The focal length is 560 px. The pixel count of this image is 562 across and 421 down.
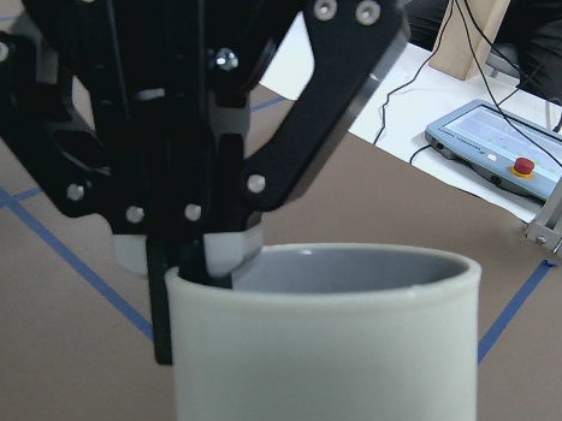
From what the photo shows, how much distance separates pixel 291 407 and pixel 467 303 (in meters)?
0.046

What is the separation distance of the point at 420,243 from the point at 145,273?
44.3 cm

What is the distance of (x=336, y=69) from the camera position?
0.426 feet

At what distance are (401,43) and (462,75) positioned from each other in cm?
116.9

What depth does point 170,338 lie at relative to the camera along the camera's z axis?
0.503 feet

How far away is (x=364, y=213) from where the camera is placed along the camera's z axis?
23.13 inches

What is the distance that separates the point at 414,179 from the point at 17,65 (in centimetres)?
55.5

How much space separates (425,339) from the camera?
0.386 ft

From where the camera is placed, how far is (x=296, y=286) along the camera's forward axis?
16.6cm

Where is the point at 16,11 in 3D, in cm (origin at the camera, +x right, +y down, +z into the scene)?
(-41.1, -31.0, 86.6)

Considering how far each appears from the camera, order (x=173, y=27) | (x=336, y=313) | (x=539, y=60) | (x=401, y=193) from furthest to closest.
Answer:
(x=539, y=60) > (x=401, y=193) > (x=173, y=27) > (x=336, y=313)

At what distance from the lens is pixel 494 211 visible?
626 mm

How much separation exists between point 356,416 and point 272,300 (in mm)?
30

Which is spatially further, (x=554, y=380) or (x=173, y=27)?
(x=554, y=380)

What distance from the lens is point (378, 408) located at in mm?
116

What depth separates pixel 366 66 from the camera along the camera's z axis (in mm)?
128

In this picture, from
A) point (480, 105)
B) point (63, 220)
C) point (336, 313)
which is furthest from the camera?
point (480, 105)

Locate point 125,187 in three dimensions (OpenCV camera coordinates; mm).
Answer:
(-42, -6, 152)

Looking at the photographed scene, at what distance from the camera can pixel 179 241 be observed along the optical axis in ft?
0.497

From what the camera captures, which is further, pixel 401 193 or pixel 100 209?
pixel 401 193

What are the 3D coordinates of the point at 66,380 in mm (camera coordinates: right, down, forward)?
(-145, 116, 376)

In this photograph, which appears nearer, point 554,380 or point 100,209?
point 100,209
